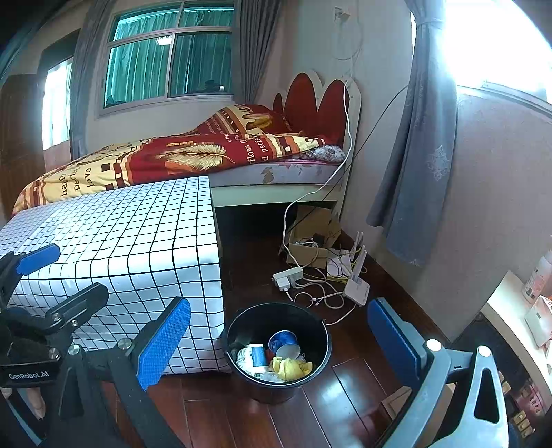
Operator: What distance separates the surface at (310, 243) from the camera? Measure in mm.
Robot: Looks like 1022 mm.
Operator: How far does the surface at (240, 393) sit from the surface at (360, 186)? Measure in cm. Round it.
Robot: 105 cm or so.
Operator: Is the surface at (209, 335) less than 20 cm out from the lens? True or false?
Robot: False.
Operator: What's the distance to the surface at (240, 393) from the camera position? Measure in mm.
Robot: Maybe 493 mm.
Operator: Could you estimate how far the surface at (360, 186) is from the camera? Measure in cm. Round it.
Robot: 103 cm.
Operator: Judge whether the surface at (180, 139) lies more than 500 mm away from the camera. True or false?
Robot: True.
